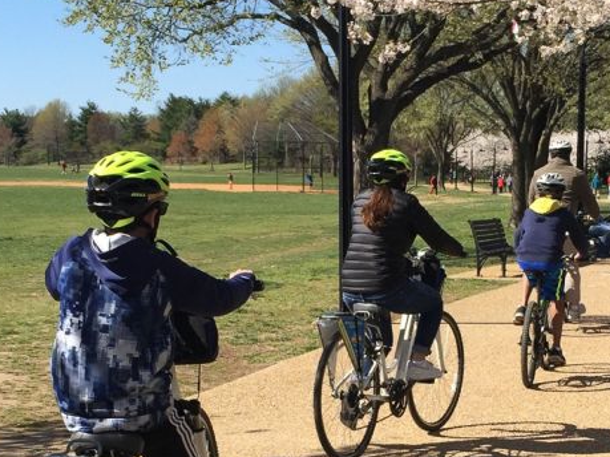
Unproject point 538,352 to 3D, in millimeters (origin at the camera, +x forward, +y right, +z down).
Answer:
(8390, 1865, 991)

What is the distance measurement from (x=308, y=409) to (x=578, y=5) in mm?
6281

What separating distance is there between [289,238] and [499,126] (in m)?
9.56

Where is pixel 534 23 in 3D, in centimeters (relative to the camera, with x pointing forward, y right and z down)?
(1905, 413, -369)

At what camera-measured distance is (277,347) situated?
37.2 feet

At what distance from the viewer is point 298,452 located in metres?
6.50

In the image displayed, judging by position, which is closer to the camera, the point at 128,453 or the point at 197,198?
the point at 128,453

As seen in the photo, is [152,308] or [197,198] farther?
[197,198]

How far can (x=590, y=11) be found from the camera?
11879 millimetres

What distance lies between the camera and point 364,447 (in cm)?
636

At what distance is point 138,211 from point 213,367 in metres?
6.88

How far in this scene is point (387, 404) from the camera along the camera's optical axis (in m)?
7.01

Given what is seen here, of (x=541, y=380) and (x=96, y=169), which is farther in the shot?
(x=541, y=380)

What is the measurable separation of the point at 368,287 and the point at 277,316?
24.7 feet

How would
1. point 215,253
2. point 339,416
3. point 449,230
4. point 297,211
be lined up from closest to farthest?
1. point 339,416
2. point 215,253
3. point 449,230
4. point 297,211

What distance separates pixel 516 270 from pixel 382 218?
43.9 feet

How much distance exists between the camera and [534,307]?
322 inches

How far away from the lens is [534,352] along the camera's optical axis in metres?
8.26

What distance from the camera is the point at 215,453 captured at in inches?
159

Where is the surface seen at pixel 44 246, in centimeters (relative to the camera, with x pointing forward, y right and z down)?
(2684, -638, 45)

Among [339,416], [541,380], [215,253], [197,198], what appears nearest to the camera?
[339,416]

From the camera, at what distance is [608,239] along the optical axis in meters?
13.2

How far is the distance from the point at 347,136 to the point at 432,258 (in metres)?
3.14
